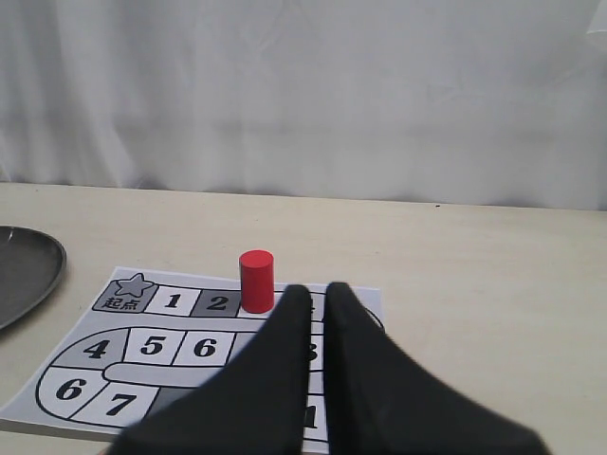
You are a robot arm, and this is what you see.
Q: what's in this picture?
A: A red cylinder stands on a numbered black, grey and white mat on a light wooden table, with part of a dark round dish at the left and a blurry dark gripper at the bottom.
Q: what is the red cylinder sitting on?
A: It's on the mat with numbered squares.
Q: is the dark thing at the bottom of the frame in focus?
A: No, it's blurry.
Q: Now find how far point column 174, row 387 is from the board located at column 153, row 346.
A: about 6 cm
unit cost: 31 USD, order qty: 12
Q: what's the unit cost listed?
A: 31 USD
